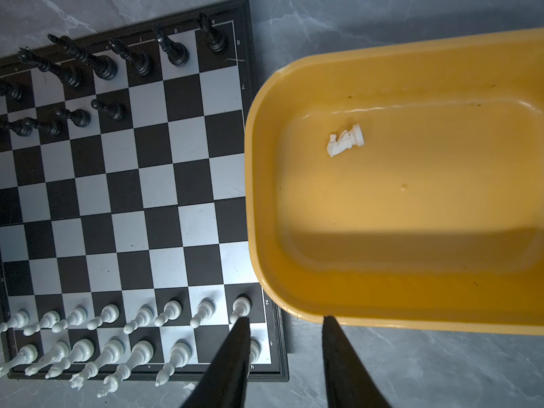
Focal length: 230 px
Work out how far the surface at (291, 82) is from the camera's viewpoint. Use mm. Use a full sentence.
The distance between the lens and the surface at (291, 82) is 154 millimeters.
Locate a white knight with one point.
(344, 139)
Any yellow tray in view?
yes
